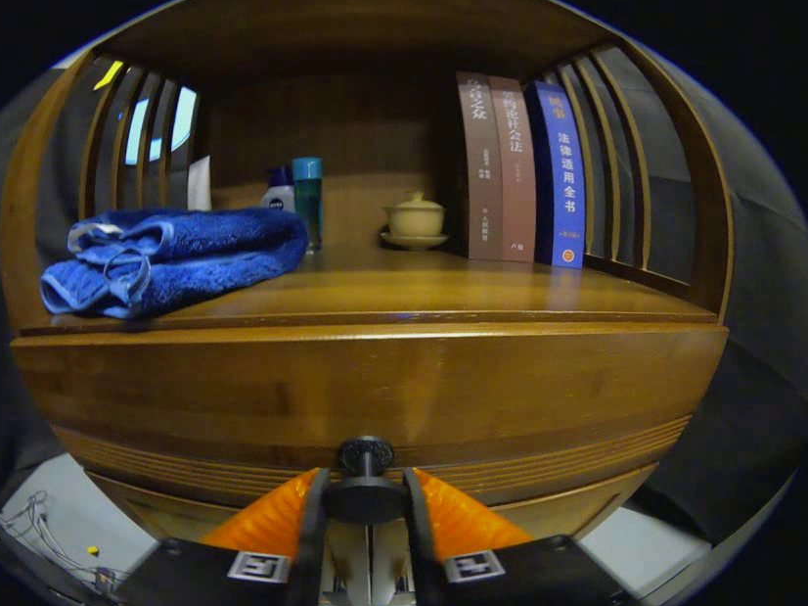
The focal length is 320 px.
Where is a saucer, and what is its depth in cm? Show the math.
Position in the image: (415, 243)
Edge pixels: (383, 239), (442, 243)
Size in pixels = sqrt((442 - 383)^2 + (243 - 239)^2) = 59 px
Real size ≈ 7.0 cm
Distance = focal length * real size / size in pixels = 320 * 7.0 / 59 = 38.0 cm
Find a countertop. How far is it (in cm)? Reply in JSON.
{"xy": [441, 290], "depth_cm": 16.3}
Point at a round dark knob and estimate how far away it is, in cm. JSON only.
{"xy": [366, 481], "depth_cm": 10.9}
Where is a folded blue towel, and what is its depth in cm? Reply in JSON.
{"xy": [172, 258], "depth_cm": 14.9}
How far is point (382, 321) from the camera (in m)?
0.128
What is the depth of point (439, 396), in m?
0.130
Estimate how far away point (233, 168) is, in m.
0.390
